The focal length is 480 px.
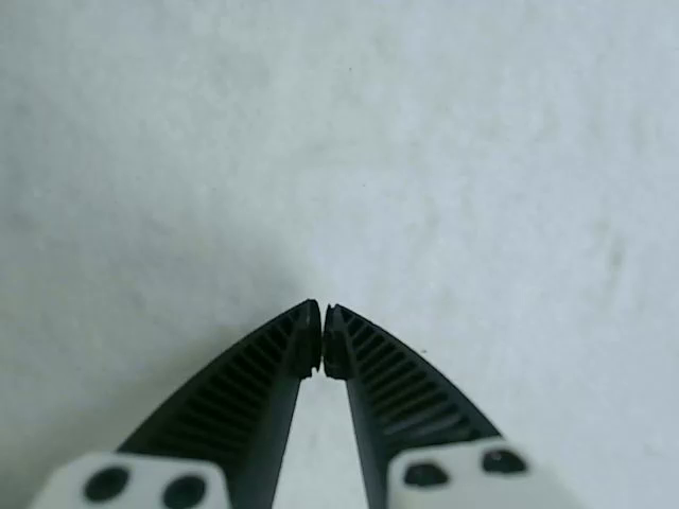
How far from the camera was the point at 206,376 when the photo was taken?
100mm

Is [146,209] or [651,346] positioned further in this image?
[651,346]

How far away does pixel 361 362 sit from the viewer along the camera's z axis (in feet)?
0.344

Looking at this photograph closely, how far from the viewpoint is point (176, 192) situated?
14.2 centimetres

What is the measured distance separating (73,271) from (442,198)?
0.116 metres

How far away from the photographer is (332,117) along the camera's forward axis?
152mm

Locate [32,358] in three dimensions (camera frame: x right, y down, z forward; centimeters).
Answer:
(-9.0, 2.9, 13.5)

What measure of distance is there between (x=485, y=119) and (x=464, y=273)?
2.10 inches

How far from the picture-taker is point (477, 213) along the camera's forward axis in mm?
166

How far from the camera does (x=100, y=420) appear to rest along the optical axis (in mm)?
141

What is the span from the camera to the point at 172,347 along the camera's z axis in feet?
0.472

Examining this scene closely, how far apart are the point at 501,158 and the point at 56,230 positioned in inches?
5.56

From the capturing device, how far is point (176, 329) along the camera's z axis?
144mm

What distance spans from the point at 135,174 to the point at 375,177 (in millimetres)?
72

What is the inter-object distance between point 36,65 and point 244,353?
0.327 feet

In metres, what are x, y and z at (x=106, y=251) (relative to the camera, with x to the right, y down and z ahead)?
(-0.070, -0.001, 0.138)

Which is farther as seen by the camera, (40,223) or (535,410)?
(535,410)

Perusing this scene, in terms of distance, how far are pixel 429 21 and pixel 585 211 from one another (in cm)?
8.8

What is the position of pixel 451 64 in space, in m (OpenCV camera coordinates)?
(0.034, -0.064, 0.160)

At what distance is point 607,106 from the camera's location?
0.579 ft
